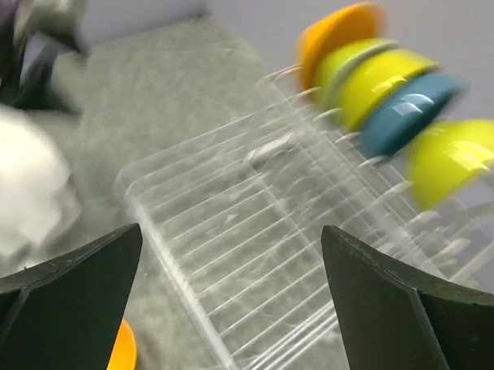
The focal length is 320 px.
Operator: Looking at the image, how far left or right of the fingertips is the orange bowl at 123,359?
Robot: Left: 0.134 metres
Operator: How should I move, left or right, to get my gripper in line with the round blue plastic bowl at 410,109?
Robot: Right
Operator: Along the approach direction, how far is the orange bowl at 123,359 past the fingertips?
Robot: Around 0.007 metres
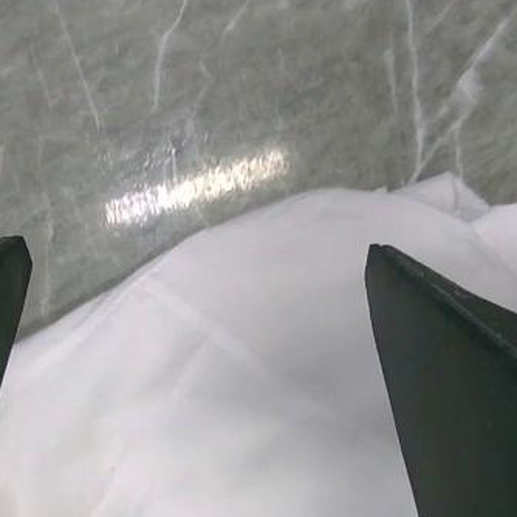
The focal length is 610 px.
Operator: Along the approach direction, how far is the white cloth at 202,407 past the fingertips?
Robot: Around 0.023 metres
